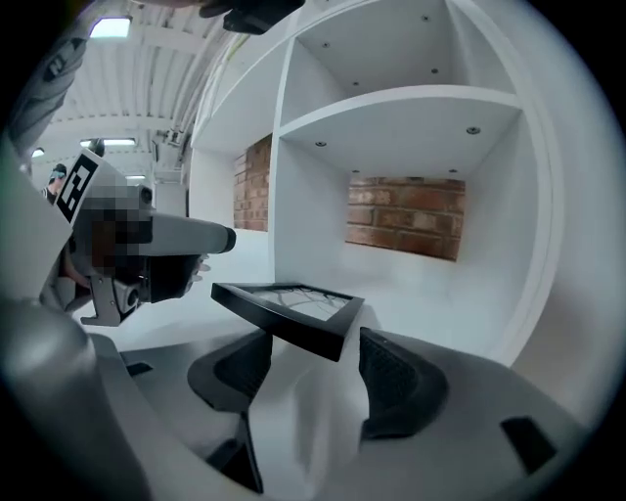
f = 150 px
What's the depth of the red brick wall at (x=405, y=215) in this frame?
Answer: ~16 inches
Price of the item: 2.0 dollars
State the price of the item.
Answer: The item's price is 2.0 dollars.
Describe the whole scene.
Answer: A wide-angle view shows a gripper holding a black-framed item close to a white shelving unit with red brick visible behind it. On the left is another device with a black and white marker, partly pixelated. Behind it, a room with a white ceiling and bright lights is visible, with a person in the distance.
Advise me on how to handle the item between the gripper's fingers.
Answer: Hold it by its frame with a gentle, steady grip and avoid pressing on its flat face.
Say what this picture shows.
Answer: A gripper with black fingertips holds a black-framed item in front of a white shelving unit, with brick visible through its openings.
